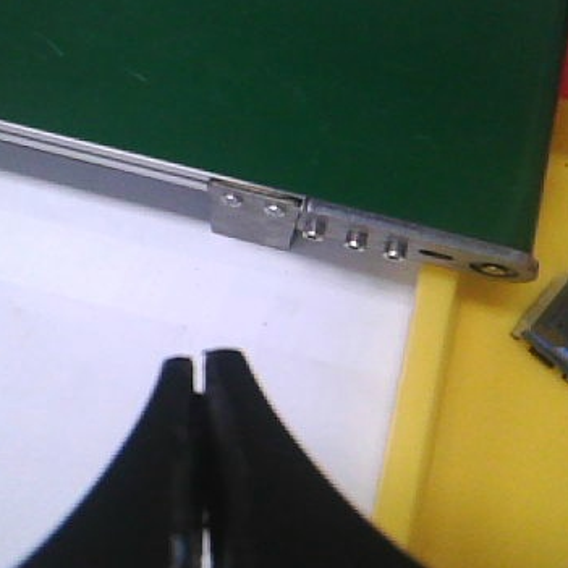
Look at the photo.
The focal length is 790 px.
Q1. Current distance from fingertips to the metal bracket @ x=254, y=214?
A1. Roughly 0.179 m.

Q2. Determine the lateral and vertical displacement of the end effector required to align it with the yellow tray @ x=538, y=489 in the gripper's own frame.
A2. To line the gripper up with the yellow tray @ x=538, y=489 in its own frame, it should move 0.125 m right and 0.139 m down.

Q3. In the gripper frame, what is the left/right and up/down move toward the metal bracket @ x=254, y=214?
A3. It's 0.017 m right and 0.037 m down in the gripper's frame.

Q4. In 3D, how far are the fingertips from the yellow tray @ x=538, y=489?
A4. 0.241 m, roughly.

